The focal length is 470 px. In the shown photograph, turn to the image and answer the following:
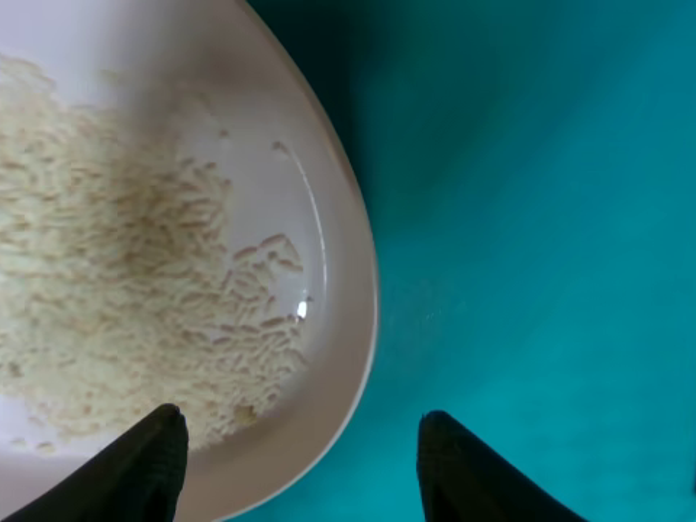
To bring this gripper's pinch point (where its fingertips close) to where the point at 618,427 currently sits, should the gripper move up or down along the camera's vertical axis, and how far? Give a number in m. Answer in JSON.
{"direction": "down", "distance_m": 0.020}

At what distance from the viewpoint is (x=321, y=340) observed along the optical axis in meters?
0.130

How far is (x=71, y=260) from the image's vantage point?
11.1 centimetres

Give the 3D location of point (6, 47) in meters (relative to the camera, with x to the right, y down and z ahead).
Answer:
(-0.072, -0.045, 0.092)

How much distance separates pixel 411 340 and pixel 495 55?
7.8cm

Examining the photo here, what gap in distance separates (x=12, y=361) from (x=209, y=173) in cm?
8.5

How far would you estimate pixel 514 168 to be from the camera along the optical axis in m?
0.116

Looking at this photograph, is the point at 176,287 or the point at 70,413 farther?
the point at 70,413

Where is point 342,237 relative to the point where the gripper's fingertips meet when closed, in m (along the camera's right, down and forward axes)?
(0.008, -0.040, 0.020)

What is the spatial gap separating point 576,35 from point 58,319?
14.2 cm

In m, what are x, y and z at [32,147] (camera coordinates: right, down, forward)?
(-0.071, -0.026, 0.099)

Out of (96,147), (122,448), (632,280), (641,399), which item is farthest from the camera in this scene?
(641,399)

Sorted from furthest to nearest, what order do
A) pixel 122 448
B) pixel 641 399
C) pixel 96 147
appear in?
pixel 641 399 > pixel 96 147 > pixel 122 448

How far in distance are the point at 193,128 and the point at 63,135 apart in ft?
0.096

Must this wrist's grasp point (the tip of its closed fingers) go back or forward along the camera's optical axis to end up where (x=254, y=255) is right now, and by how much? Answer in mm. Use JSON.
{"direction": "forward", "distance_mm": 23}

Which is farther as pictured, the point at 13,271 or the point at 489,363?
the point at 489,363

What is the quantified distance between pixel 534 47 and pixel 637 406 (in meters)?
0.118

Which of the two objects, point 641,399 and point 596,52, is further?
point 641,399

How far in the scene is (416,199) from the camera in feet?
0.391

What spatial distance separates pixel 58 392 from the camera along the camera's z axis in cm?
13.5

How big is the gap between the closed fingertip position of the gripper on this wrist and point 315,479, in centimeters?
9.1

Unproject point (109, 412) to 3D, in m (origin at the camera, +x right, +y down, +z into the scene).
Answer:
(-0.074, 0.047, 0.140)

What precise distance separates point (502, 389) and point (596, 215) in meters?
0.061

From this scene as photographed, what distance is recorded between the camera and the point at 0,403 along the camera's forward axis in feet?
0.454

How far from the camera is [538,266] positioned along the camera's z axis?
13.0cm

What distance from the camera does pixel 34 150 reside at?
9.9 cm

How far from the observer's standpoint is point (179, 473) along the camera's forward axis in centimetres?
8.9
